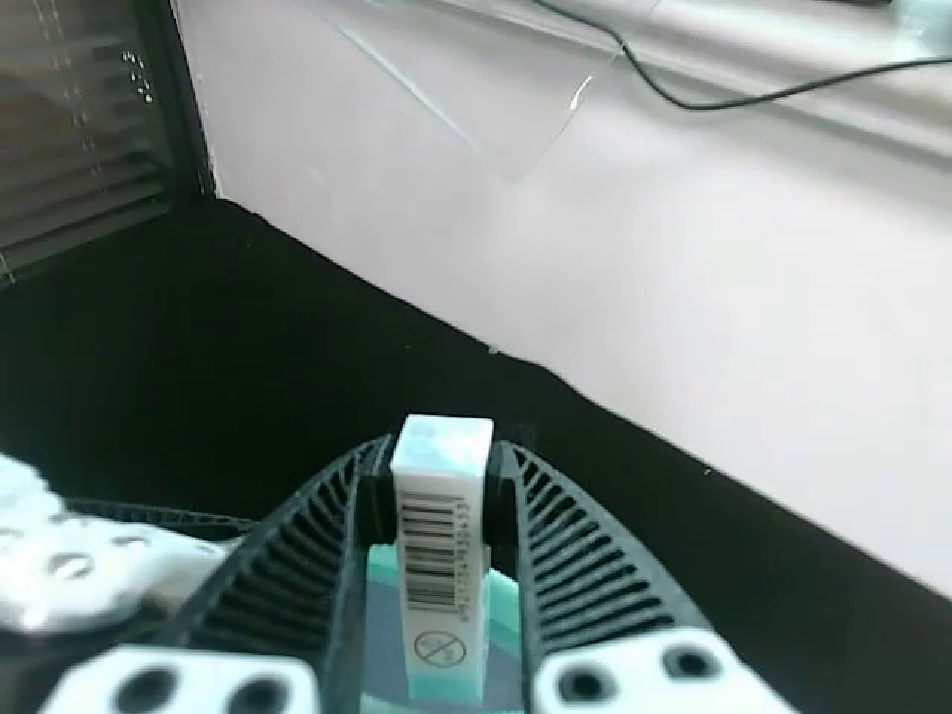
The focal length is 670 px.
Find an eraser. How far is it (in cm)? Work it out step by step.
Position in the image: (441, 524)
Endpoints: (398, 557), (488, 559)
Size in the image = √((488 − 398)² + (559 − 557)²) = 90 px
Real size ≈ 1.8 cm
Distance from the camera = focal length × real size / size in the image = 670 × 1.8 / 90 = 13.4 cm
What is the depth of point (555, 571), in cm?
9.7
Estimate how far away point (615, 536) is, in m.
0.10
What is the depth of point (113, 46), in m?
0.56
